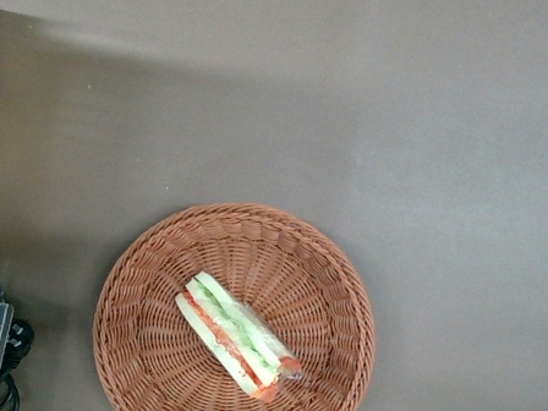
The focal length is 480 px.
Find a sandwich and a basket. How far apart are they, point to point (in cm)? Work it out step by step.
Sandwich: pixel (240, 335), depth ≈ 44.3 cm
Basket: pixel (157, 400), depth ≈ 54.4 cm
Offset in the image plane ≈ 12.8 cm
Depth offset = 54.4 - 44.3 = 10.1 cm
Straight-line distance = sqrt(offset in the image plane^2 + depth offset^2) = sqrt(12.8^2 + 10.1^2) = 16.3 cm
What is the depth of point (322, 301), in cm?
52.3
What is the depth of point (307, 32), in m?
0.499
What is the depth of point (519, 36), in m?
0.489
